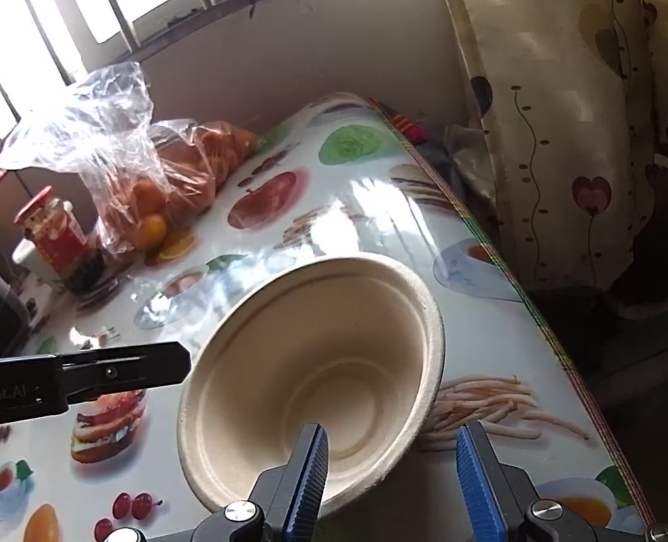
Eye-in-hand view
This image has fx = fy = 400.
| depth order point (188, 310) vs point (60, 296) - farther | Point (60, 296) |
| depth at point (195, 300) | 0.326m |
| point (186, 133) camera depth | 0.454m |
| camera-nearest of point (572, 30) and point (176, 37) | Point (572, 30) |
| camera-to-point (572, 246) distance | 0.369m |
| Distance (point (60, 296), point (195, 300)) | 0.318m |
